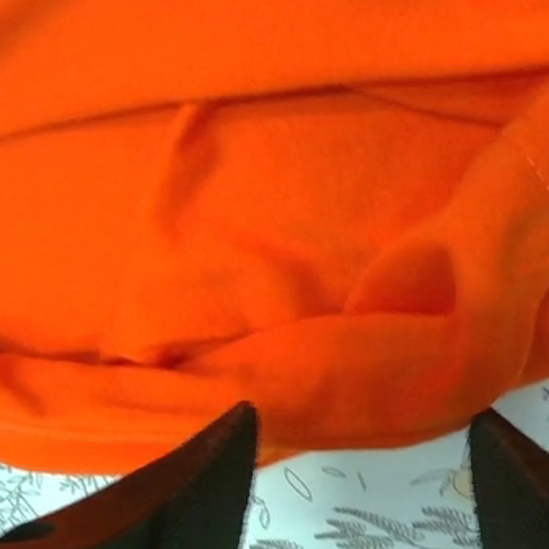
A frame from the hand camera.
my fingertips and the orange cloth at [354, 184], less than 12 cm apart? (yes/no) yes
